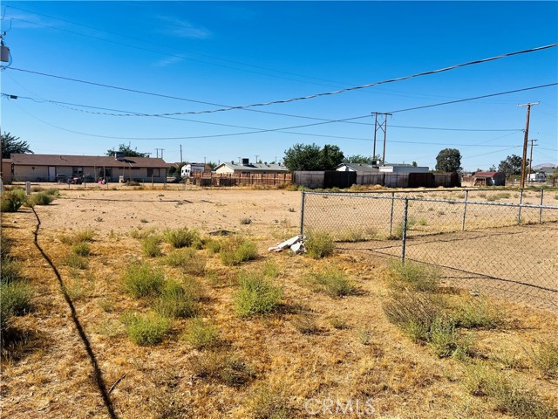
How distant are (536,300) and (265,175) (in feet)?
168

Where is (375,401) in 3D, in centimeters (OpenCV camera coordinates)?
(90, 180, 369)

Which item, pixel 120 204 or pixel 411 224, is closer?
pixel 411 224

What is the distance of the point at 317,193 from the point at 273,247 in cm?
189

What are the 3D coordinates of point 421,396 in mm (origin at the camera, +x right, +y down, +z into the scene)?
(1362, 1787, 3768)

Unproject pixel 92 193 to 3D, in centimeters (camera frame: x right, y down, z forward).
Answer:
(-1689, -146, 3578)

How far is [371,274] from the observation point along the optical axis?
26.6 ft

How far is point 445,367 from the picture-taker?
4270mm

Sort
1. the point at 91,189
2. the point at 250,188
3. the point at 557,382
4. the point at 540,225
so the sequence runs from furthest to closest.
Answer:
the point at 250,188 > the point at 91,189 > the point at 540,225 > the point at 557,382

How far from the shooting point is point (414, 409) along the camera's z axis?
356cm

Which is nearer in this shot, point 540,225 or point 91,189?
point 540,225

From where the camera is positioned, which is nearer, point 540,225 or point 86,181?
point 540,225

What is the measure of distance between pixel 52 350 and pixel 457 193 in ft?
153

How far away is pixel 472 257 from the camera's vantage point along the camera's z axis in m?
9.91

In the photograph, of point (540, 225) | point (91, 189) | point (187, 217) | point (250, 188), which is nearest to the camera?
point (540, 225)

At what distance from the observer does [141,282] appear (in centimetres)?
659

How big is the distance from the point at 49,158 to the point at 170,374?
71244 millimetres

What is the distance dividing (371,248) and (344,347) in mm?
6364

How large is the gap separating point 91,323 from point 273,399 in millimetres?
3078

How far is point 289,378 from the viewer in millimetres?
4055

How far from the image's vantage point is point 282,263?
29.8ft

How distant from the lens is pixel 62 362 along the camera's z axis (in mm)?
4301

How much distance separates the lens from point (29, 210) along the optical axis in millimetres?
19234
